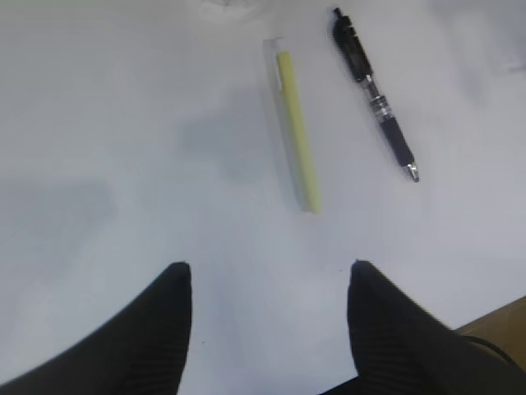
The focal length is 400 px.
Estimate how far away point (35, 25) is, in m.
0.26
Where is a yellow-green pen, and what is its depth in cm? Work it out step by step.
Position in the image: (285, 65)
Endpoints: (282, 52), (315, 213)
Apparent size = sqrt((315 - 282)^2 + (213 - 52)^2) = 164 px
True size ≈ 11.8 cm
Distance from the camera = focal length * true size / apparent size = 400 * 11.8 / 164 = 28.8 cm
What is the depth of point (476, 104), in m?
0.34
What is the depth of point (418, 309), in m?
0.09
